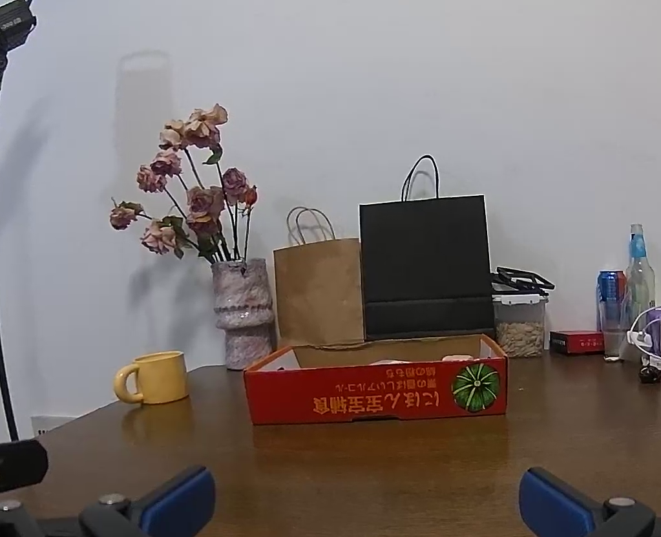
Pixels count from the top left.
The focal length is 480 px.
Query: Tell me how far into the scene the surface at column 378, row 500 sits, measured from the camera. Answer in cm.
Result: 34.9cm.
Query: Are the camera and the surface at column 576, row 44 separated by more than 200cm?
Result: No.
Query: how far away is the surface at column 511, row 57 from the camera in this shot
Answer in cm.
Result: 99.0cm.
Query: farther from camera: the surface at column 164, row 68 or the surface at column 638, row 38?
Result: The surface at column 164, row 68.
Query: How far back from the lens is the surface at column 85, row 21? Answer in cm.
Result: 133.8cm.
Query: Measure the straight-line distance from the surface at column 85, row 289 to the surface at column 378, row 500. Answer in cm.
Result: 122.6cm.
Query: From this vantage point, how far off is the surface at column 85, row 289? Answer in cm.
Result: 129.8cm.
